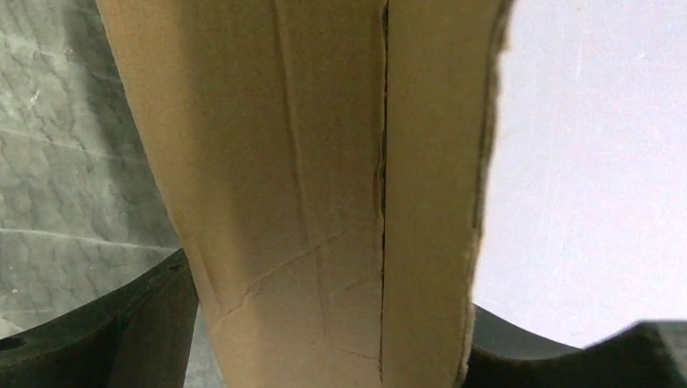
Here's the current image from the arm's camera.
In the depth comparison of pixel x=169, y=366 and pixel x=97, y=240, the closer one is pixel x=169, y=366.
Depth comparison of pixel x=662, y=88 and pixel x=189, y=313: the farther is pixel x=662, y=88.
Measured in 3D, the distance from pixel x=662, y=88 to pixel x=643, y=61 is 30 mm.
The camera sees pixel x=643, y=61 at a depth of 448 mm.
